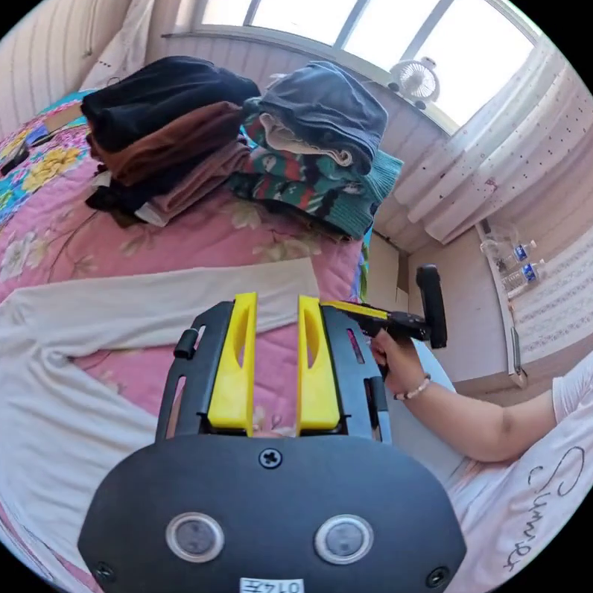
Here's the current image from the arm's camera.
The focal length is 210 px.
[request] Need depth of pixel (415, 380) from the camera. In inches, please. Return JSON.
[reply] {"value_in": 10.9}
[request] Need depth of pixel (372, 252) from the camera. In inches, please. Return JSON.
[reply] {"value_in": 61.7}
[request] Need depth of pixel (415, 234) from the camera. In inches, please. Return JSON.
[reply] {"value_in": 58.3}
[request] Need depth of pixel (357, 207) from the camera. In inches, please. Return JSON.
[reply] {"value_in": 15.3}
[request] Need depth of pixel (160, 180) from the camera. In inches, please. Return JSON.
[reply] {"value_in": 11.0}
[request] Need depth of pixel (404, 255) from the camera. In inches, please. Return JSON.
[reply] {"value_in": 68.5}
